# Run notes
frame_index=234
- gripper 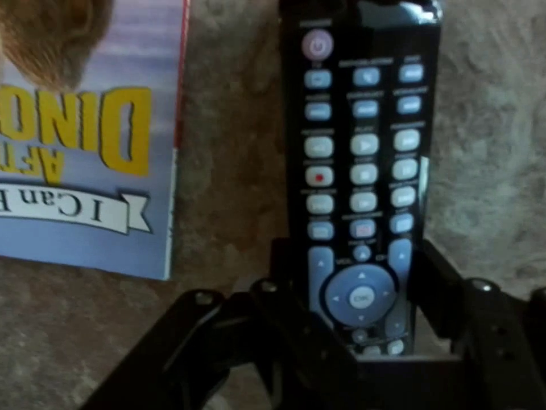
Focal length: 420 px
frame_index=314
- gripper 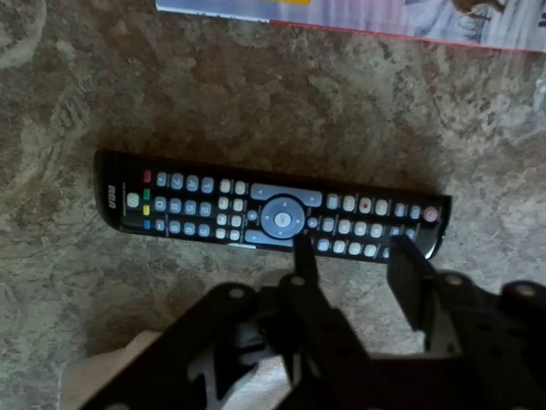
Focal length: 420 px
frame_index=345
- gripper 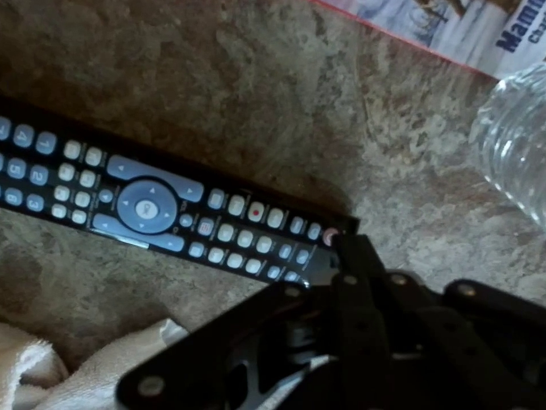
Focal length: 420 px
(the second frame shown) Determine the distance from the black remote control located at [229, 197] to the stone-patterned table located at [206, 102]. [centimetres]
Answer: 5.6 cm
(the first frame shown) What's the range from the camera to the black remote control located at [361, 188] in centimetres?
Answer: 13.1 cm
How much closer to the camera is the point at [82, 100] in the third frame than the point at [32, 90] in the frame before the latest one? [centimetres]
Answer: 4.9 cm
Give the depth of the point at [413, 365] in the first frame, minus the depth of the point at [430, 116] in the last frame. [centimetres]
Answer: -11.1 cm
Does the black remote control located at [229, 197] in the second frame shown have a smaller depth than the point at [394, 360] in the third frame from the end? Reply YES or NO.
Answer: NO
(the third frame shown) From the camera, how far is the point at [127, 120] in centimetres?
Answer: 19.2 cm
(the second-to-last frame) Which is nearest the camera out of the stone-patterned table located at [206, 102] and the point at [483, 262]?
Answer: The stone-patterned table located at [206, 102]
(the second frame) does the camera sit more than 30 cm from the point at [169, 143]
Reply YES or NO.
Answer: NO
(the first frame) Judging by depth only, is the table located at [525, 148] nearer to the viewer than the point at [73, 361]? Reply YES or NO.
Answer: YES
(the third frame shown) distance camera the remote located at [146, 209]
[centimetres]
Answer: 17.6 cm
